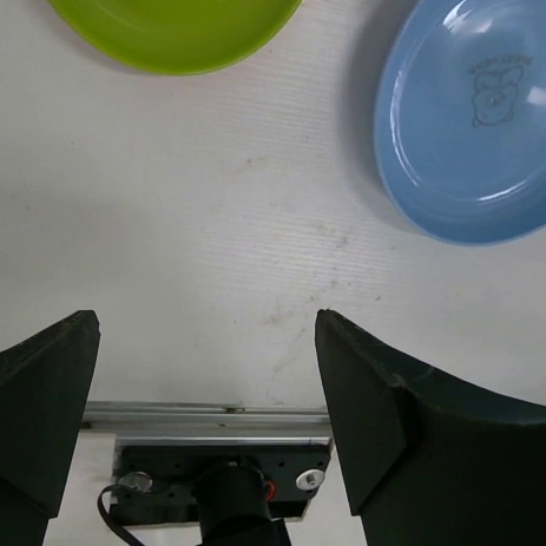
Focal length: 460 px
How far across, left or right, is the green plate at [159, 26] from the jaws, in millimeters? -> 26 mm to the left
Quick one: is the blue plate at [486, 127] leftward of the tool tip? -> no
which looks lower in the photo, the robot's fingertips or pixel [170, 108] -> the robot's fingertips
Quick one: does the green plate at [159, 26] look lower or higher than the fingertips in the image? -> higher
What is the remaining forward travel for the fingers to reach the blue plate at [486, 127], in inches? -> 7.4 in
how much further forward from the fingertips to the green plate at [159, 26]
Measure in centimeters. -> 17.4 cm
